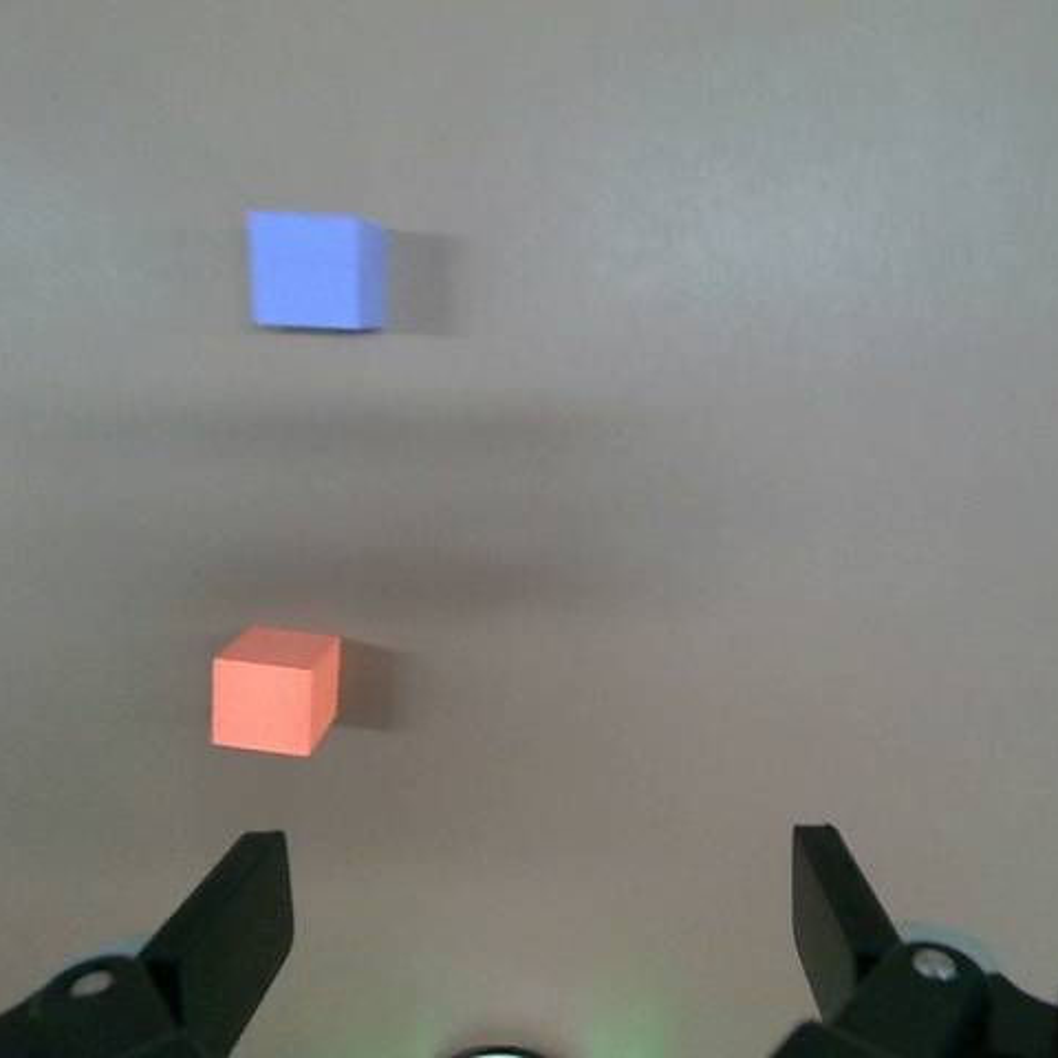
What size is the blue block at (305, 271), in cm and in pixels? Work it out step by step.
Actual span ≈ 7.8 cm
Endpoints: (250, 271), (386, 271)
Span in the image = 386 − 250 = 136 px
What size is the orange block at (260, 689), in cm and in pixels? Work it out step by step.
Actual span ≈ 7.9 cm
Endpoints: (213, 686), (336, 695)
Span in the image = √((336 − 213)² + (695 − 686)²) = 123 px
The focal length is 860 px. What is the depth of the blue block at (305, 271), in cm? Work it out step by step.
Depth = focal length × actual span ÷ span in the image = 860 × 7.8 ÷ 136 = 49.3 cm
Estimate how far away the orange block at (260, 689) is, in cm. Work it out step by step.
Depth = focal length × actual span ÷ span in the image = 860 × 7.9 ÷ 123 = 55.2 cm
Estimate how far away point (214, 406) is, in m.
0.547
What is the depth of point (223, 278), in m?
0.526
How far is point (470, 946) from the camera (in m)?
0.652
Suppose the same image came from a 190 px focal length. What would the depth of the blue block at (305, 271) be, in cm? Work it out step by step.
Depth = focal length × actual span ÷ span in the image = 190 × 7.8 ÷ 136 = 10.9 cm
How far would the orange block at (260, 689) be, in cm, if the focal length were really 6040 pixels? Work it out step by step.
Depth = focal length × actual span ÷ span in the image = 6040 × 7.9 ÷ 123 = 387.9 cm
